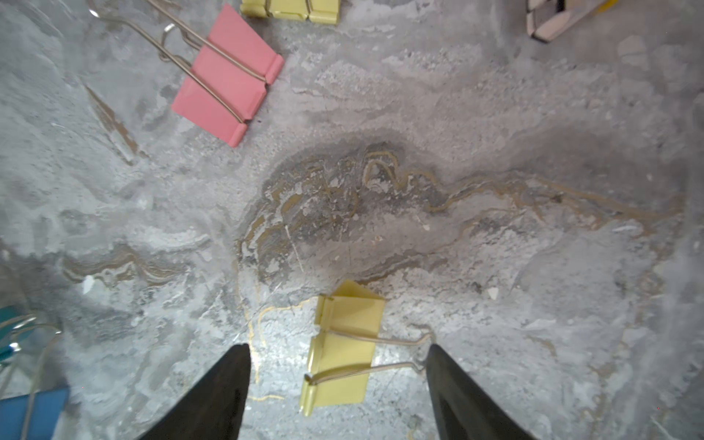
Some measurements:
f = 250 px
Left/right direction to push the pink binder clip at (221, 95) to the yellow binder clip at (348, 312): right.
best vertical move in the frame to get away from the pink binder clip at (221, 95): down
The way the yellow binder clip at (348, 312) must go, vertically in the frame, to land at the pink binder clip at (221, 95) is up.
